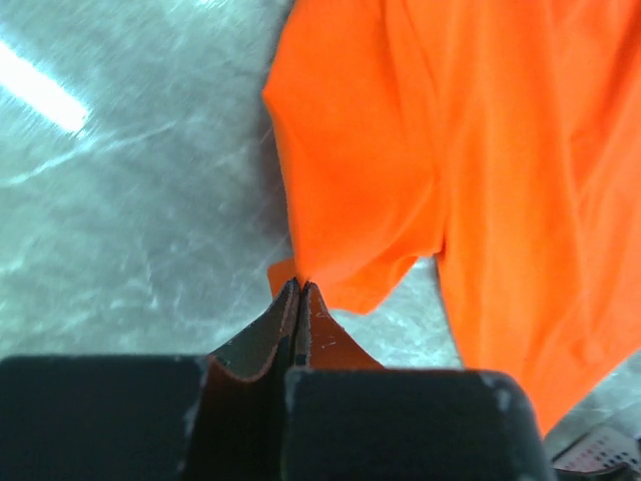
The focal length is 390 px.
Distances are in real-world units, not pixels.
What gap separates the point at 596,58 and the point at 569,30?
33 millimetres

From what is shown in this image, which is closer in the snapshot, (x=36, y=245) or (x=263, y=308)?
(x=36, y=245)

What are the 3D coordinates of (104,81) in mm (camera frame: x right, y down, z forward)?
(-90, -68, 163)

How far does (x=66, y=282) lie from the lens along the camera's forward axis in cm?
19.7

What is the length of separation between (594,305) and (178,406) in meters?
0.452

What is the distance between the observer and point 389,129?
0.222 meters

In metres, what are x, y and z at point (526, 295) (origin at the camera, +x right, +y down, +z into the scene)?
(0.178, 0.045, 0.335)

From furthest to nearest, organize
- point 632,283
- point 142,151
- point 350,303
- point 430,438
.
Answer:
point 632,283 > point 350,303 > point 142,151 > point 430,438

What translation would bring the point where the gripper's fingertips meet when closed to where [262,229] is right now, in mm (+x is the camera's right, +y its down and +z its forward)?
(-26, -25, 75)

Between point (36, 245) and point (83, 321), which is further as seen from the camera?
point (83, 321)

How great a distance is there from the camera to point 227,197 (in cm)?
20.7

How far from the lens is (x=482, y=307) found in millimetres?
316

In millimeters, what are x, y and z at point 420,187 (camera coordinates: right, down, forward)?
(63, -34, 244)

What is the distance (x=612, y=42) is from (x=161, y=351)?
0.339 meters

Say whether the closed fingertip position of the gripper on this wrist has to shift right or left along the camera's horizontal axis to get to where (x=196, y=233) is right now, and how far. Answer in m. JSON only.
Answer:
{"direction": "left", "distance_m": 0.060}

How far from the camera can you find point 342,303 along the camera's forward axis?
266 millimetres

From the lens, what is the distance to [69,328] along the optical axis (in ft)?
0.691

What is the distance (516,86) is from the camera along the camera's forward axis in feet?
0.763

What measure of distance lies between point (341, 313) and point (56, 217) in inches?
7.03

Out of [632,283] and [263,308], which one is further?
[632,283]

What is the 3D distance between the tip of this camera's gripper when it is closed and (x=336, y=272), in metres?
0.085

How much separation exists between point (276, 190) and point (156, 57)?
0.085 metres

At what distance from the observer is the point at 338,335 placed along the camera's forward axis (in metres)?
0.092

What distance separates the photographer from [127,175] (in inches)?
7.24

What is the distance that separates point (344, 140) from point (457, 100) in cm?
7.2

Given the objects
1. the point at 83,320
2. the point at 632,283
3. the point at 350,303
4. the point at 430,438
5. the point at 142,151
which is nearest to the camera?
the point at 430,438

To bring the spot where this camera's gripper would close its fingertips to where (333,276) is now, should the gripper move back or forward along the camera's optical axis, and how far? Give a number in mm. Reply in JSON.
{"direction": "forward", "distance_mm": 85}
